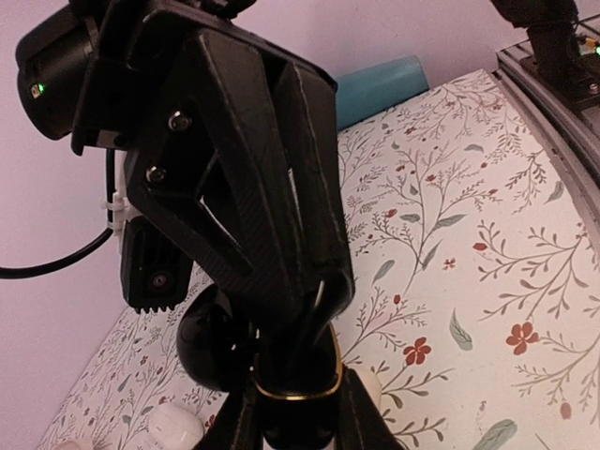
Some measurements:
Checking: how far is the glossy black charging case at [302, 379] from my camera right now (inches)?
2.8 inches

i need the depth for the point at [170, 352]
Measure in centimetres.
33.8 centimetres

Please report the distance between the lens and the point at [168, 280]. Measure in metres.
0.154 metres

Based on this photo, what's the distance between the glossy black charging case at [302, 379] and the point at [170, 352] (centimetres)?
32.9 centimetres

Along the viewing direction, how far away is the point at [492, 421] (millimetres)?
112 millimetres

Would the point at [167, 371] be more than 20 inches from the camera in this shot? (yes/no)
No

